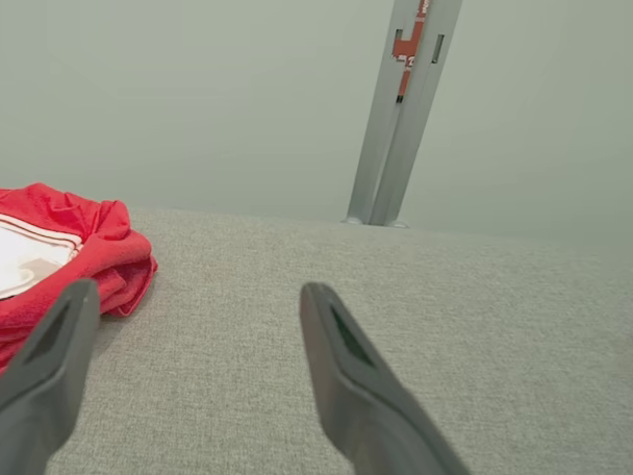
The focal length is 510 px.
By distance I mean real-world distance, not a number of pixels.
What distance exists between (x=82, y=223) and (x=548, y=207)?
71.8 cm

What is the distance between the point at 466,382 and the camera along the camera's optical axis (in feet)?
0.97

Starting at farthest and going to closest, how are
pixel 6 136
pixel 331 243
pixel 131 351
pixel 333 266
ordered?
pixel 6 136 → pixel 331 243 → pixel 333 266 → pixel 131 351

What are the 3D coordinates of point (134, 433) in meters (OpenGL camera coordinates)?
(-0.081, -0.091, -0.217)

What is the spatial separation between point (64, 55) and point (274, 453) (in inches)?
24.11

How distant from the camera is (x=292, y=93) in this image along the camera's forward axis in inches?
27.85

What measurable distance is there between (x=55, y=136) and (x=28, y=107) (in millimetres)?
53

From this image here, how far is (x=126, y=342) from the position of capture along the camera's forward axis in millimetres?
269

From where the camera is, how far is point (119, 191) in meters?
0.72

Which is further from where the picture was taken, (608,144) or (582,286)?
(608,144)

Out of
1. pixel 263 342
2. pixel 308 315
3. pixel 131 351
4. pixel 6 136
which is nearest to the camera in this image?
pixel 308 315

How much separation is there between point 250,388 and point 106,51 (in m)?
0.56

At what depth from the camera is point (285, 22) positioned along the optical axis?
0.67 m

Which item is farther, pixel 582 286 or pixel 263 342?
pixel 582 286

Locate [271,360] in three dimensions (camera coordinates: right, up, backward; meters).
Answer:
(-0.024, -0.068, -0.279)

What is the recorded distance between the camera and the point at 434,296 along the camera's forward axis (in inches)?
14.67

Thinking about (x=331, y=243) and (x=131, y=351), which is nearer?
(x=131, y=351)

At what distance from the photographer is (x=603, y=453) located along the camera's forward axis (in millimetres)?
270

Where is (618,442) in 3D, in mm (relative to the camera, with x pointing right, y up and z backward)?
(144, -100, -279)

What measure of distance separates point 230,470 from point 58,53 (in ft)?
2.03

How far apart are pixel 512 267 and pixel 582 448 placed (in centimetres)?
18.8

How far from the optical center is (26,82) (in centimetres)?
63.3

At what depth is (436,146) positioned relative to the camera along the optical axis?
775mm
